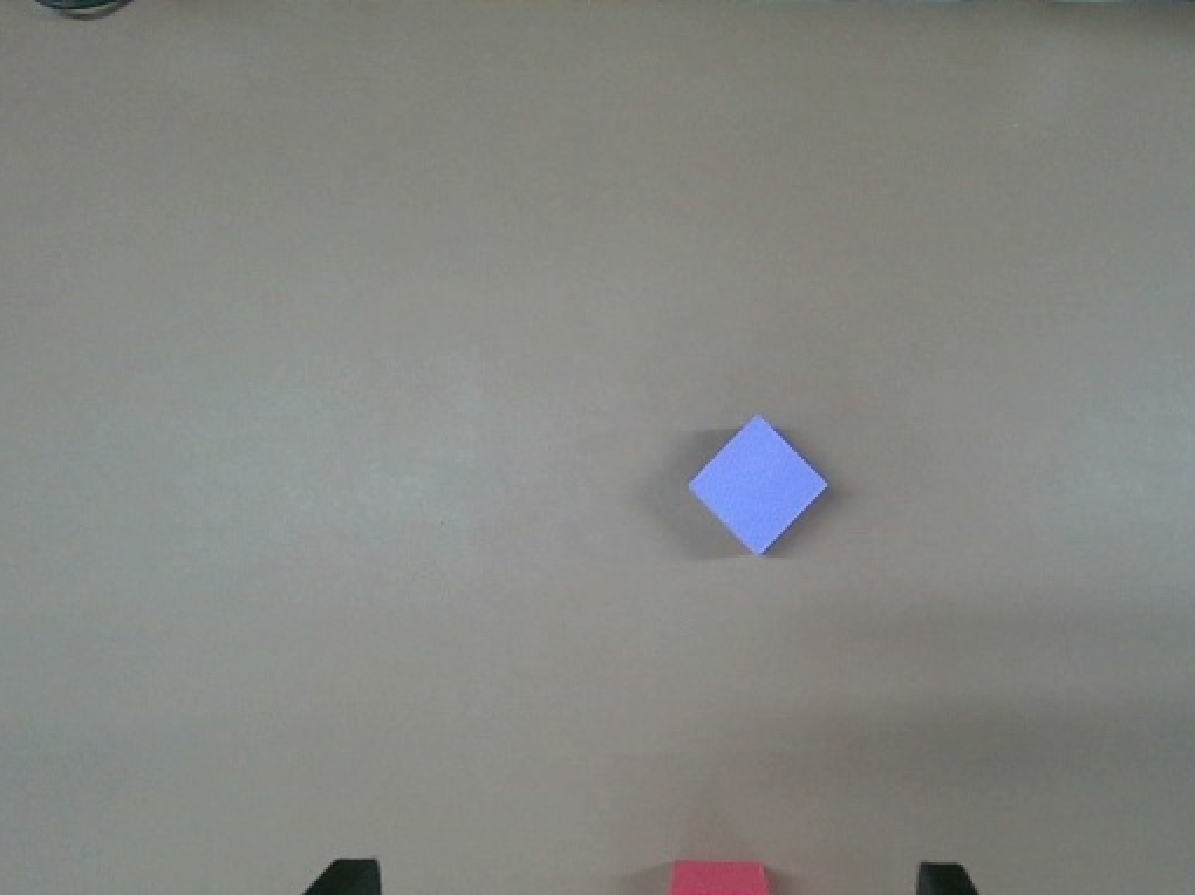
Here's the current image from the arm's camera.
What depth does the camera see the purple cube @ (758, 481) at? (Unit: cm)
55 cm.
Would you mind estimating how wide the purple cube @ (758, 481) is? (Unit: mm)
60 mm.
